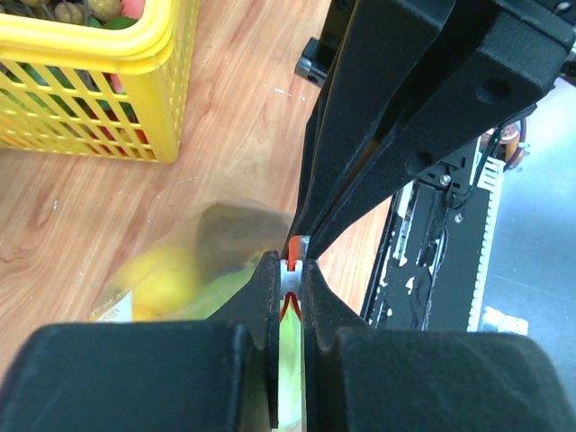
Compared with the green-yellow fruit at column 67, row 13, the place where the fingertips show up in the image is lower.
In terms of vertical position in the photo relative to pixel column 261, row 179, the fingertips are further down.
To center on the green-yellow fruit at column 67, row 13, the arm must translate left.
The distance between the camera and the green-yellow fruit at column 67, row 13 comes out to 11.8 in.
